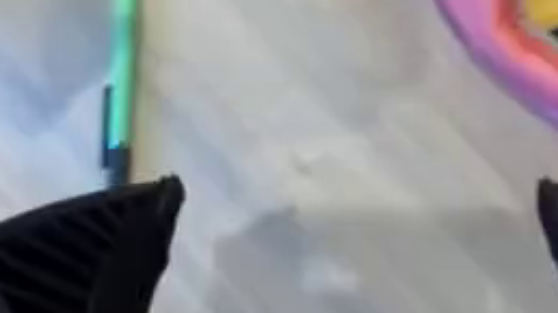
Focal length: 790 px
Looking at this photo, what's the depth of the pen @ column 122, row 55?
About 0.417m.
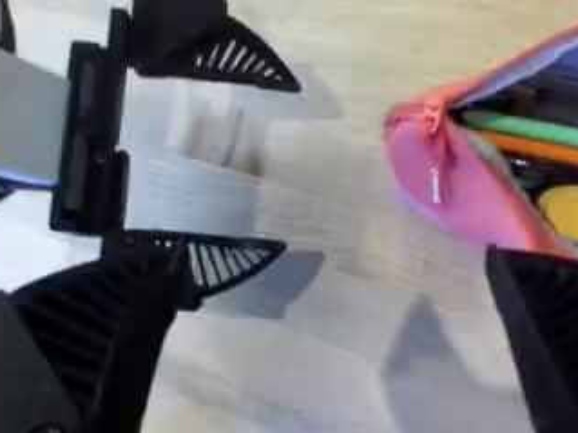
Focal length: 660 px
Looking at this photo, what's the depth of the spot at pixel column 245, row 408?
About 0.440m.
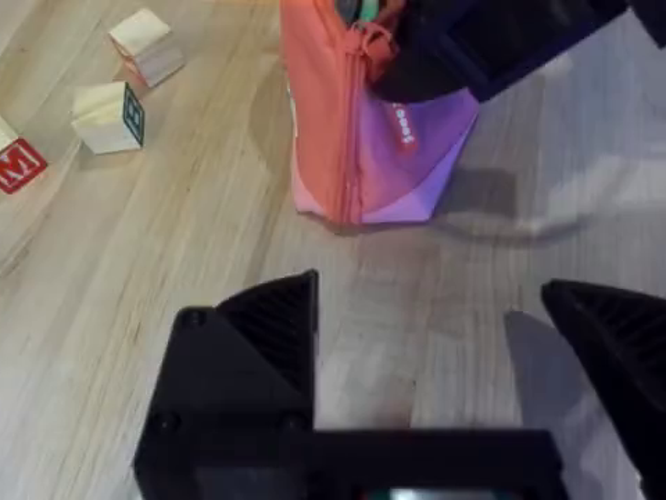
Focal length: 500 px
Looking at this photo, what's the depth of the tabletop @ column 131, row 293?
About 0.271m.
